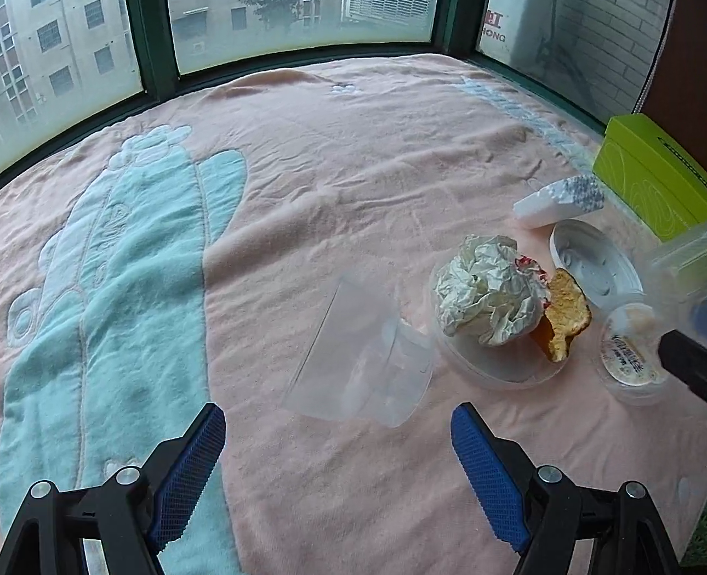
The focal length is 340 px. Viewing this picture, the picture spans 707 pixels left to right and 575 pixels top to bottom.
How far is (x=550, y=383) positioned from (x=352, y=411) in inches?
4.56

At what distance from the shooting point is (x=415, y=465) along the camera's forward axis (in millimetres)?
137

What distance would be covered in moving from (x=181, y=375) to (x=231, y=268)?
0.237 ft

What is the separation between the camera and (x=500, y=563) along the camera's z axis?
10.6cm

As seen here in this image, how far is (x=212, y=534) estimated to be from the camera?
10.9cm

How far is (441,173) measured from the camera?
0.912ft

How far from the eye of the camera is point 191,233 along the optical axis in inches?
8.50

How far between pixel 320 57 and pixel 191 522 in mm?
640

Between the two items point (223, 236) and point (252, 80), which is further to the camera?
point (252, 80)

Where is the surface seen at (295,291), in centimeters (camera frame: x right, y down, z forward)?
(-3.3, 0.2, 19.2)

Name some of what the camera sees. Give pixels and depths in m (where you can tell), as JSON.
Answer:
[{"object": "pink blanket", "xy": [336, 137], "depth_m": 0.304}, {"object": "small sauce tub", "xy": [629, 352]}, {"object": "clear plastic cup", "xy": [365, 356]}, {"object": "white round lid", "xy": [595, 269], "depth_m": 0.218}, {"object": "clear lid", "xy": [496, 374]}]

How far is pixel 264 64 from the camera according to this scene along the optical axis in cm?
45.5

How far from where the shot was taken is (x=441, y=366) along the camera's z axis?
16.9 centimetres

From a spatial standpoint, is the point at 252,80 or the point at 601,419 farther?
the point at 252,80

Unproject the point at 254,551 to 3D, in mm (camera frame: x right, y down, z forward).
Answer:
(-41, 112, 107)

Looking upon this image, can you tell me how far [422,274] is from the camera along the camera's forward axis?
0.21 meters

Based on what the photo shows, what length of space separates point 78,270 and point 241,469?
195 mm
